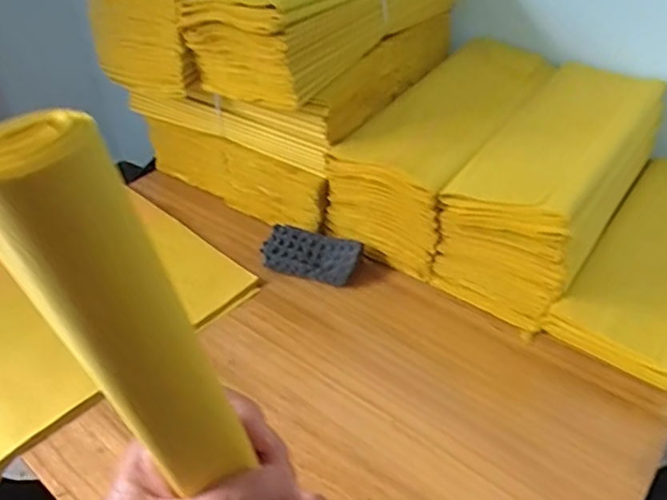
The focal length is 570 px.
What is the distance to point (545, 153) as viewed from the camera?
1.813ft

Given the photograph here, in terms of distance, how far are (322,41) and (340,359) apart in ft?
1.006

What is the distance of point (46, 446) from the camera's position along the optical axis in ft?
1.548

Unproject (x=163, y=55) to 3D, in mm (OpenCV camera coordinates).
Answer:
(-182, -209, 611)

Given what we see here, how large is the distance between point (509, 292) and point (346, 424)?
0.655 feet

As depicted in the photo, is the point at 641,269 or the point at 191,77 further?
the point at 191,77

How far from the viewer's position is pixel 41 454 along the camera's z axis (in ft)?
1.525

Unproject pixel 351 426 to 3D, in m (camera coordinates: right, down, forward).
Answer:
(0.015, 0.150, 0.484)

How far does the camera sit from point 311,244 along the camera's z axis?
628 millimetres

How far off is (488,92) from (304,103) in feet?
0.760

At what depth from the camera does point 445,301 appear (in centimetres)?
58.6

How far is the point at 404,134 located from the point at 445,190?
93 millimetres

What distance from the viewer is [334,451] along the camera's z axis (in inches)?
18.37

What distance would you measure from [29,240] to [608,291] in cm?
50.2

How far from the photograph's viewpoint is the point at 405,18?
2.132ft

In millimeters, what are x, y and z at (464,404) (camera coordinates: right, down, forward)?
(114, 135, 497)

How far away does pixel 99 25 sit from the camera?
629mm

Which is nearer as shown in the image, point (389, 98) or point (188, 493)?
point (188, 493)

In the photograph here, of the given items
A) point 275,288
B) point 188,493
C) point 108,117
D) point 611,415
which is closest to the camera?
point 188,493

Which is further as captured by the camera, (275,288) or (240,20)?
(275,288)

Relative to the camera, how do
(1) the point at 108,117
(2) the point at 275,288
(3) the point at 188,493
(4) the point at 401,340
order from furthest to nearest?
(1) the point at 108,117 → (2) the point at 275,288 → (4) the point at 401,340 → (3) the point at 188,493

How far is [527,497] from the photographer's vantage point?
432 millimetres

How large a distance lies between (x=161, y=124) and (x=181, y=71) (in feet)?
0.403
